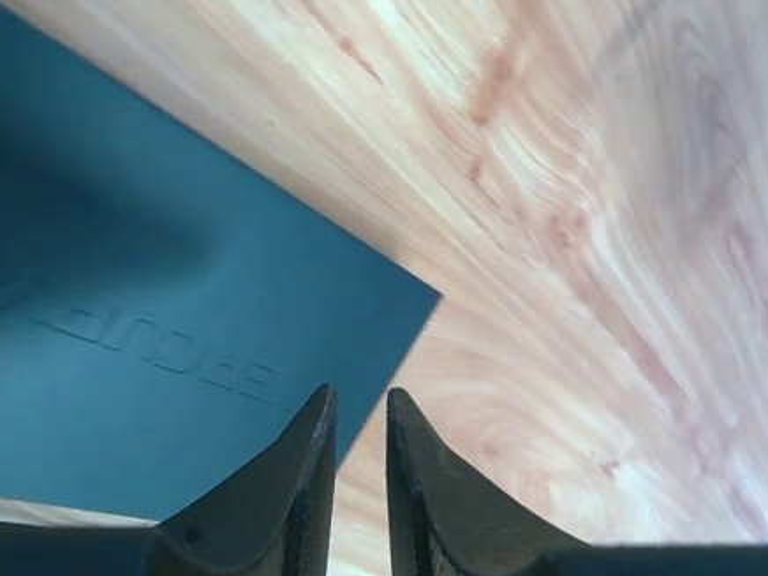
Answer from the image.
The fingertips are 8 cm off the table.
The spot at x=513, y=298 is 0 cm above the table.
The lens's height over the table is 17 cm.
